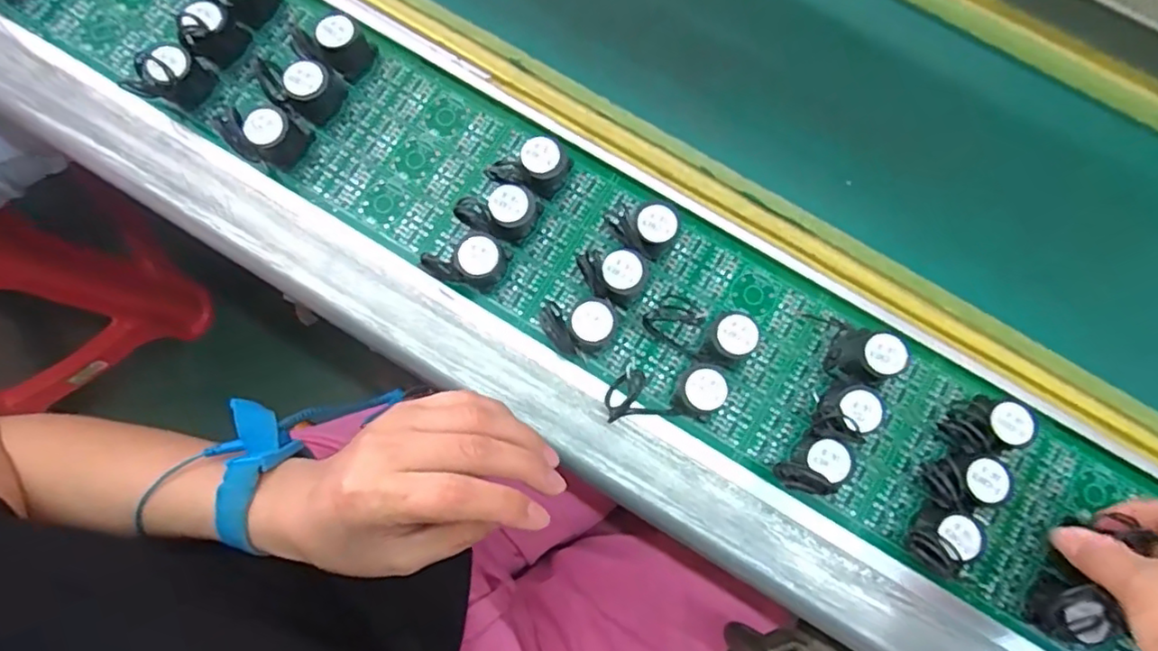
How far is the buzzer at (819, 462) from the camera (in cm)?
31.8
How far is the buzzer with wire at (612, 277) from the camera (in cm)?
33.8
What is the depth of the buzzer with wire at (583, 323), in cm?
33.3
